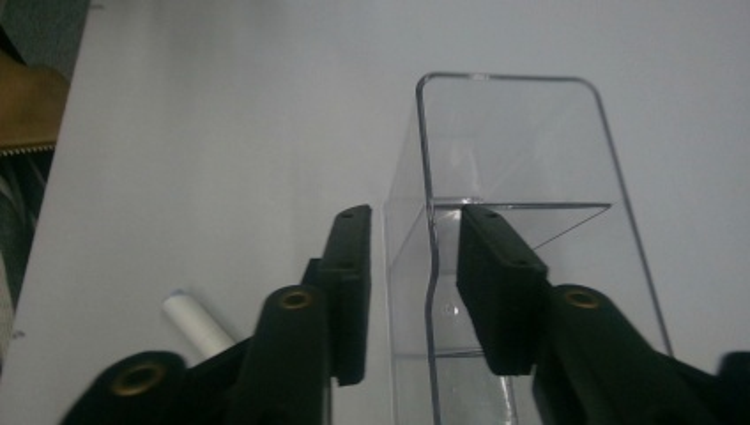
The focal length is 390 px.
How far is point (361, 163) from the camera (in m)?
0.224
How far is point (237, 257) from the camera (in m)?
0.197
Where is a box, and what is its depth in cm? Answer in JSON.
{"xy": [512, 151], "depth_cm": 23.9}
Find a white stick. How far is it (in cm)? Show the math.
Position in the image: (197, 323)
Endpoints: (184, 336), (208, 313)
Apparent size = sqrt((208 - 184)^2 + (336 - 313)^2) = 33 px
Real size: about 1.4 cm
Depth = focal length * real size / apparent size = 390 * 1.4 / 33 = 16.5 cm
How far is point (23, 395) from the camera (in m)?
0.166
